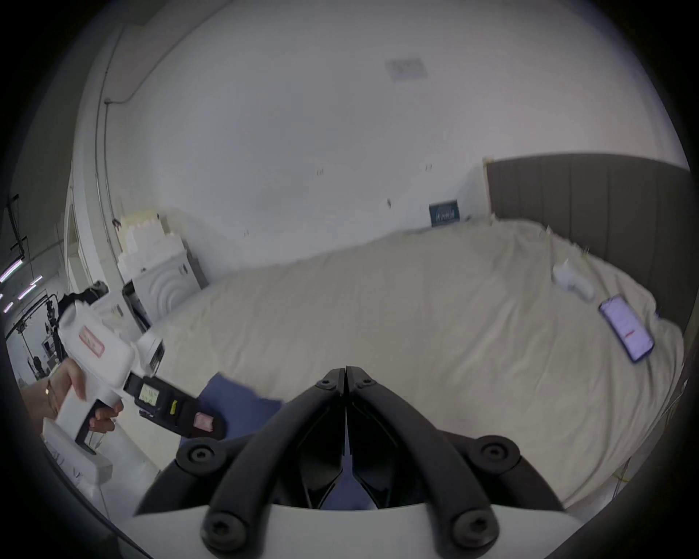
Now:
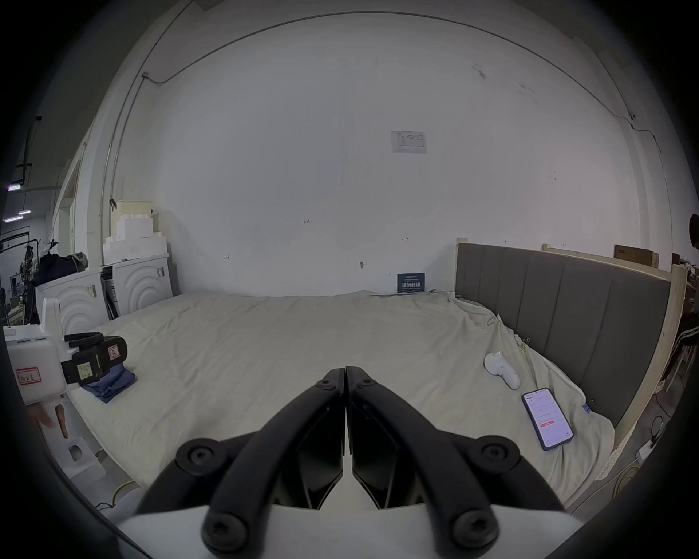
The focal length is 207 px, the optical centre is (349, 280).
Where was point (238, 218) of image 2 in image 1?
[247, 190]
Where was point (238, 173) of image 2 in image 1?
[234, 147]
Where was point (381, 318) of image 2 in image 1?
[427, 251]
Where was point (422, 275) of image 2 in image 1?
[454, 203]
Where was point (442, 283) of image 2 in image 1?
[477, 208]
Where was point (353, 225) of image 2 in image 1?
[371, 165]
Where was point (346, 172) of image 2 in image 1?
[348, 113]
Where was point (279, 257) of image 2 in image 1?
[300, 216]
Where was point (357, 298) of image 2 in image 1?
[393, 238]
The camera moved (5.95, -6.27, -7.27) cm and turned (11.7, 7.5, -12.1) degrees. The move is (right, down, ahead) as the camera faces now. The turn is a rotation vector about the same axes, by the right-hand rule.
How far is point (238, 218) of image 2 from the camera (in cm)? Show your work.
Match in image 1: (247, 190)
Lens distortion: too large to triangulate
Depth by eye: about 128.3 cm
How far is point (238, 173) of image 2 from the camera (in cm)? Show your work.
Match in image 1: (234, 147)
Lens distortion: too large to triangulate
Depth by eye: about 121.8 cm
